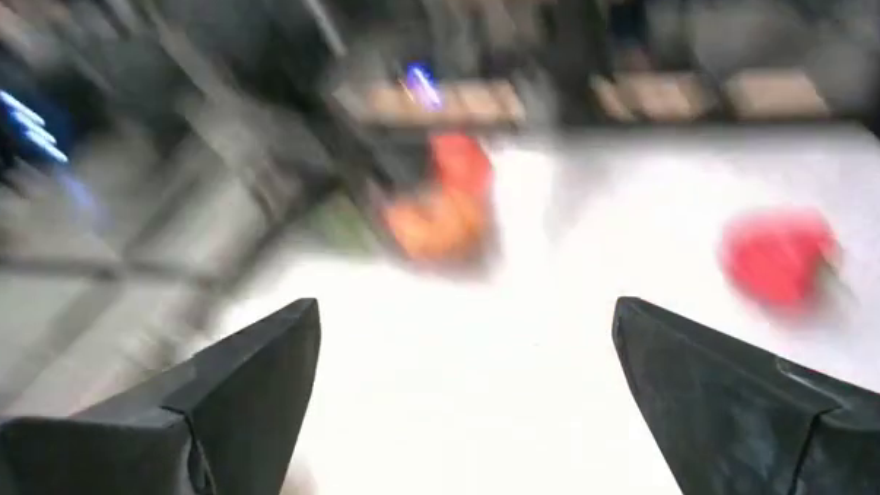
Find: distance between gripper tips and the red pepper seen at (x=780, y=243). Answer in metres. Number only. 0.399
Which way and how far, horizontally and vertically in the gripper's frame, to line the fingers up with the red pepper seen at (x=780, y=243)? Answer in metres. 0.284 to the right / 0.080 down
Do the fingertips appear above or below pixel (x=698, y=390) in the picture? above
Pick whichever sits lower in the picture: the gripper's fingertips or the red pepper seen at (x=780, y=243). the gripper's fingertips
